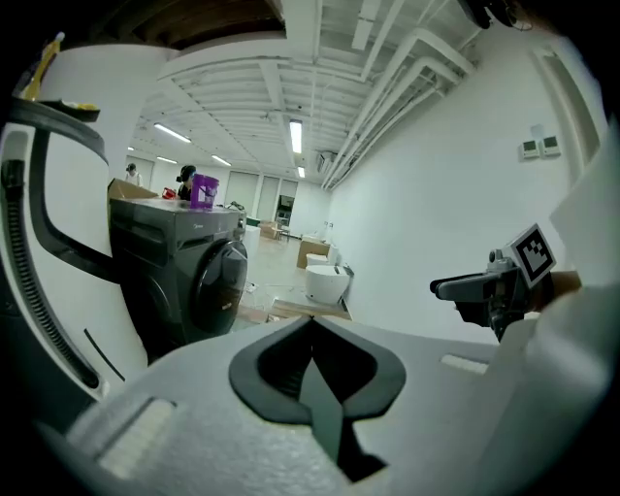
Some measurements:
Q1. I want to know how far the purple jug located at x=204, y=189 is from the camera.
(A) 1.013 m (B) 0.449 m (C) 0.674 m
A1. C

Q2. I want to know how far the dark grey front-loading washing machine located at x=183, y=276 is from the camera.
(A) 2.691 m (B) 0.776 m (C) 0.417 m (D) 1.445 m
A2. C

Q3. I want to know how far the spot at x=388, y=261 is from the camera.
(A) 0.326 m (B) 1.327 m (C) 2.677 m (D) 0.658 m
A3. B

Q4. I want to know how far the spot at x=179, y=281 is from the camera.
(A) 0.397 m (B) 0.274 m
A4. A

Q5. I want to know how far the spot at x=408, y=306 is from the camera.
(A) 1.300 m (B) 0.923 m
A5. B

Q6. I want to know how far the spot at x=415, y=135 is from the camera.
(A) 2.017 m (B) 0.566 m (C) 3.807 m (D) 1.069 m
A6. D

